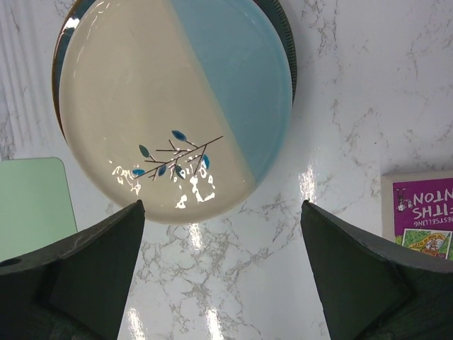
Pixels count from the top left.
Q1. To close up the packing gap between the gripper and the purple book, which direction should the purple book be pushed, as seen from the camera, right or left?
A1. left

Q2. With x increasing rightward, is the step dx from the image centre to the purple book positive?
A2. yes

